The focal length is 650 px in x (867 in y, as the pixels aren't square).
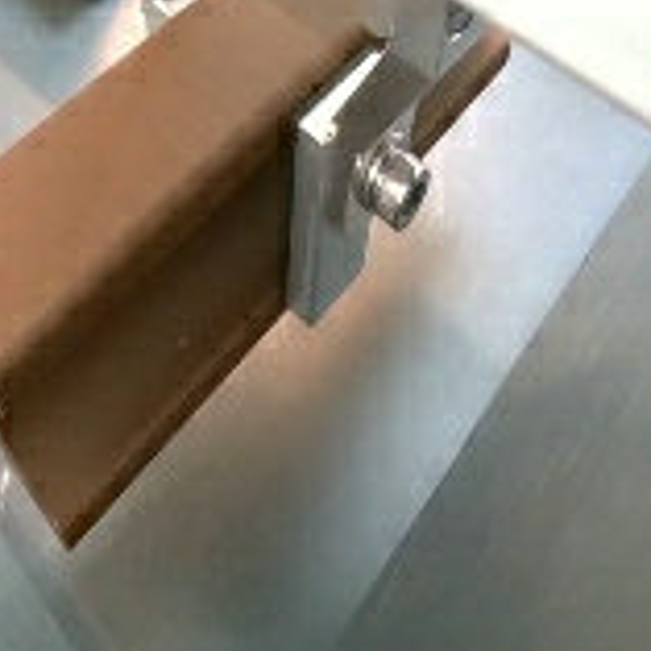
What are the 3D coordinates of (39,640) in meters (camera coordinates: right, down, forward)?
(-0.063, 0.053, 0.135)

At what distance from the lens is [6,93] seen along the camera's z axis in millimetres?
241

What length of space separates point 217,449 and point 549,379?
3.45 inches

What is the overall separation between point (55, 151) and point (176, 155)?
19 mm

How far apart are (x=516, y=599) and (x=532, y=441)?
0.039 meters

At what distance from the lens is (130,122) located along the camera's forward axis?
99 mm

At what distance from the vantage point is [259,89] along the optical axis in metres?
0.103

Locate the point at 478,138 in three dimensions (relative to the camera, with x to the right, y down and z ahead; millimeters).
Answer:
(54, -50, 242)

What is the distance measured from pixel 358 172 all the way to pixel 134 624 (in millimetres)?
102

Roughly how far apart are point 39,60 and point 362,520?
19.1cm

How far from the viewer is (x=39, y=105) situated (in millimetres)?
239

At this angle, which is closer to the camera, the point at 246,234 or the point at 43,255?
the point at 43,255

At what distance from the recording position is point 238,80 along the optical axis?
0.341 feet

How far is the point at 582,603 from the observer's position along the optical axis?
0.117 metres

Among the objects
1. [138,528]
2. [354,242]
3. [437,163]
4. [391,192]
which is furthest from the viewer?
[437,163]

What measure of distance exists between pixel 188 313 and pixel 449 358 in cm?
10.8

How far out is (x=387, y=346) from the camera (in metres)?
0.197

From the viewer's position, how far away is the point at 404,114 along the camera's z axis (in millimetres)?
109

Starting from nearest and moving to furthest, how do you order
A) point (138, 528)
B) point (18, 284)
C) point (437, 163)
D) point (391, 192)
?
point (18, 284) → point (391, 192) → point (138, 528) → point (437, 163)

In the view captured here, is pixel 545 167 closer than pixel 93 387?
No

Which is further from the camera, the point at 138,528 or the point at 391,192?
the point at 138,528

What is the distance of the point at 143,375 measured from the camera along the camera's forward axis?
104 millimetres

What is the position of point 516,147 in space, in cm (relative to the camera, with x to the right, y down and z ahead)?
(6.6, -4.7, 24.1)
